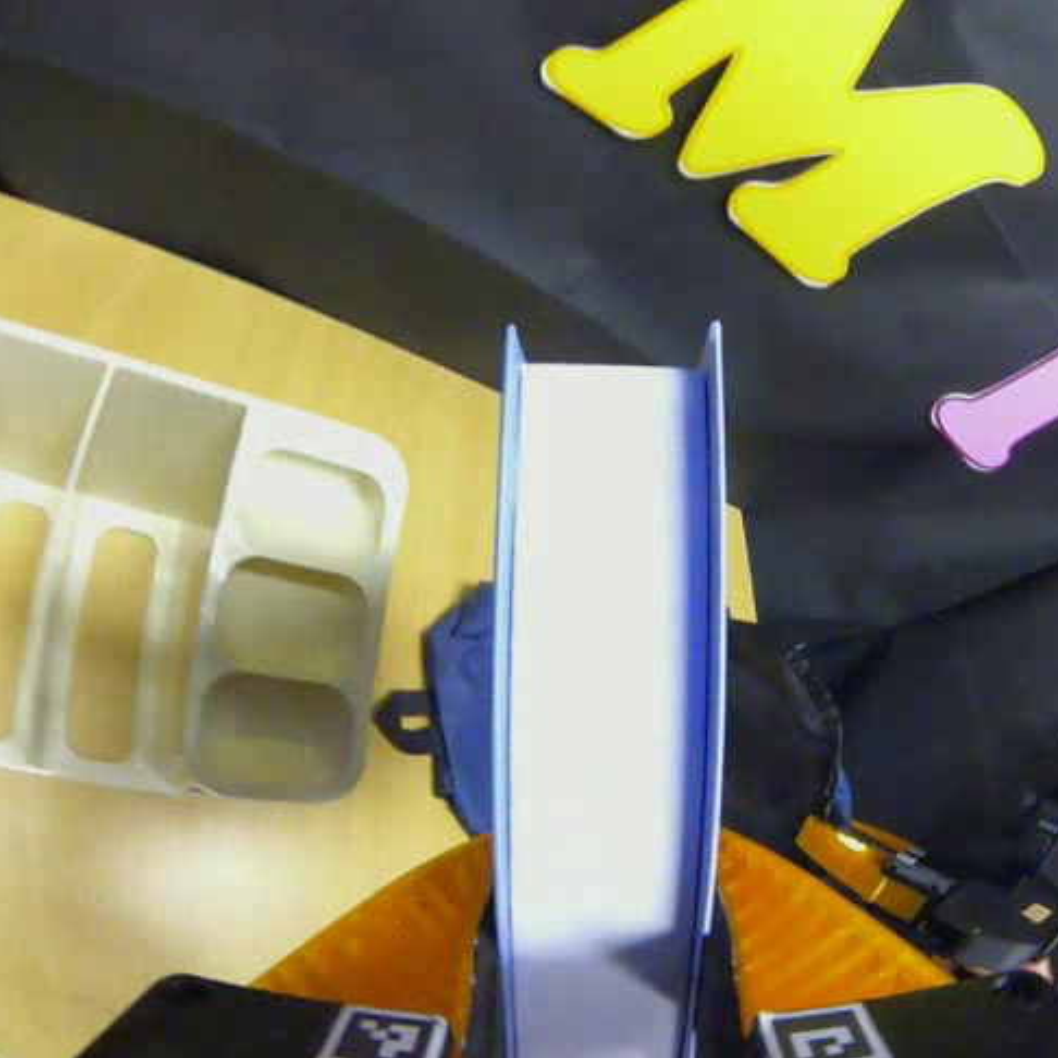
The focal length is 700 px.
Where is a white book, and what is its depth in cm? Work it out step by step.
Pixel: (612, 432)
Endpoints: (495, 727), (721, 727)
Apparent span = 721 - 495 = 226 px
True span ≈ 3.9 cm
Depth = focal length · true span / apparent span = 700 · 3.9 / 226 = 12.1 cm
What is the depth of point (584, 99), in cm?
38.2
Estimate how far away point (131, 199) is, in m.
0.40
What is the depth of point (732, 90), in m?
0.37
